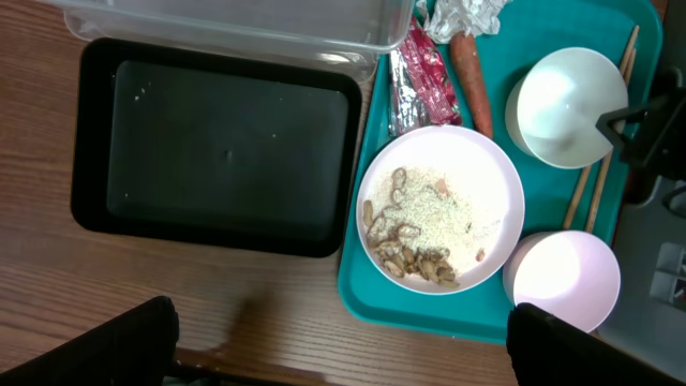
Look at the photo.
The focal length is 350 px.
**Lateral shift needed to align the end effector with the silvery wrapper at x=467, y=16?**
12.5 cm to the right

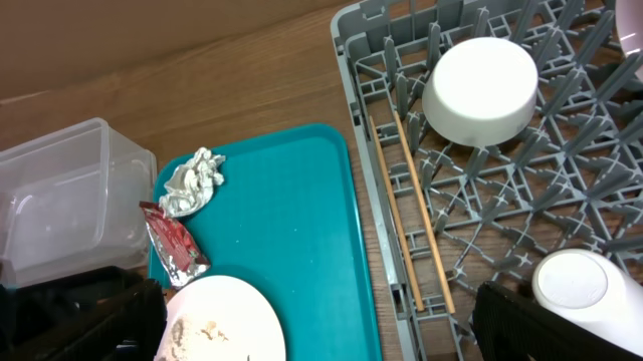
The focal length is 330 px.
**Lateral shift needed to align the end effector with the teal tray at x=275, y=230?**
5.9 cm to the left

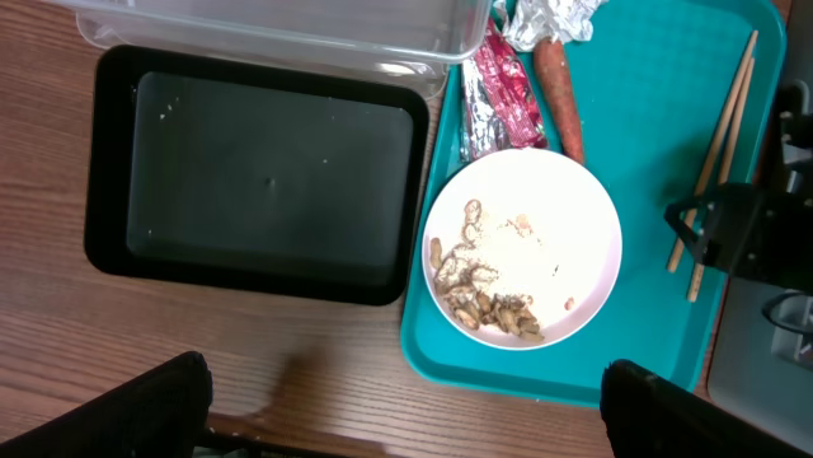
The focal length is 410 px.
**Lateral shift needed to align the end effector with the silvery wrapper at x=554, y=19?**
12.5 cm to the right

